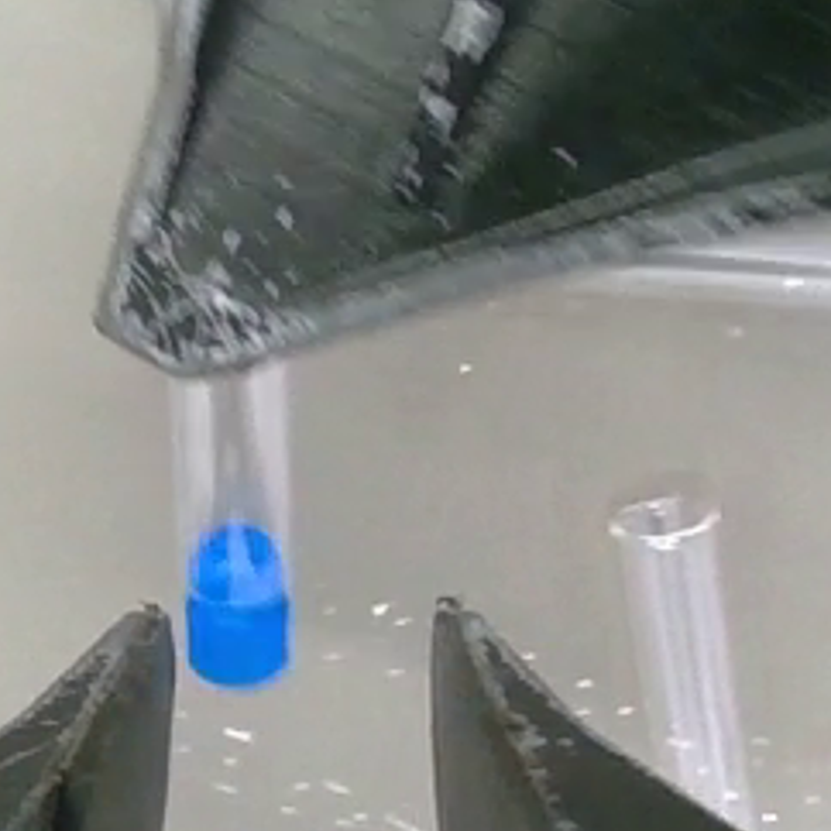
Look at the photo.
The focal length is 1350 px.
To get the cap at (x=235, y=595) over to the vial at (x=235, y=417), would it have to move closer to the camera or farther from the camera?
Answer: Farther.
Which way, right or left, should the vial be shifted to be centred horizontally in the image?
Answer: Right.
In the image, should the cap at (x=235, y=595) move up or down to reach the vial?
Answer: Up.
